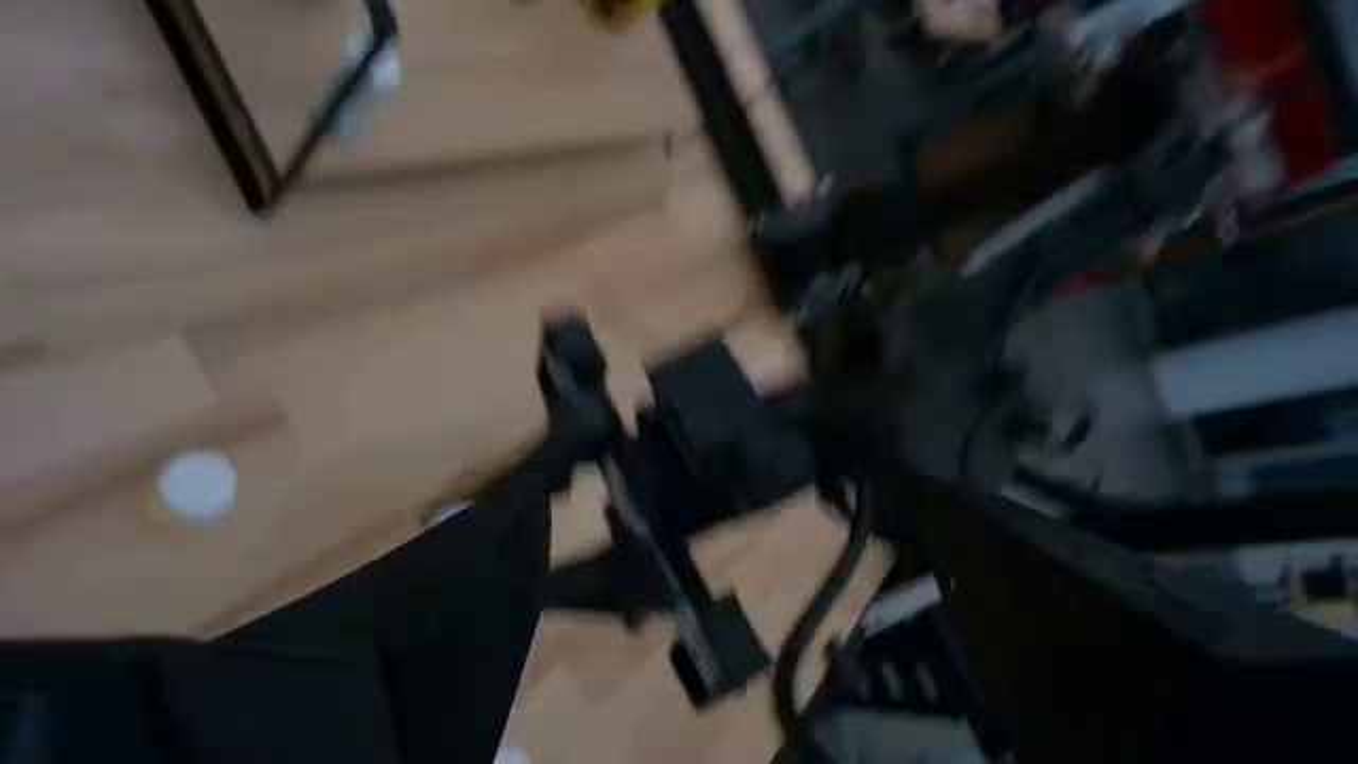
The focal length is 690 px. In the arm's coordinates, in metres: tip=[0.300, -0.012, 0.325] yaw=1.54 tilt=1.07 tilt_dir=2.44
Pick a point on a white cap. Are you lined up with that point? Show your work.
White cap: at (196, 484)
Where the gripper would land if it went straight down: (161, 623)
Gap right in the image ≈ -0.016 m (as if seen from straight overhead; perspective puts the point's pixel right of the landing spot)
Gap up in the image ≈ 0.051 m
Image right, in the arm's axes = (cos(yaw), sin(yaw)) = (cos(1.54), sin(1.54)) = (0.031, 1.000)
Image up, in the arm's axes = (-sin(yaw), cos(yaw)) = (-1.000, 0.031)
Move = gap right × image right + gap up × image up = -0.016 × (0.031, 1.000) + 0.051 × (-1.000, 0.031) = (-0.051, -0.014) m
Target = tip + move = (0.300, -0.012) + (-0.051, -0.014) = (0.249, -0.026) m
Distance to move = √((-0.051)² + (-0.014)²) = 0.053 m
Lined up (within 0.02 m)? 0.053 ≥ 0.02, so no
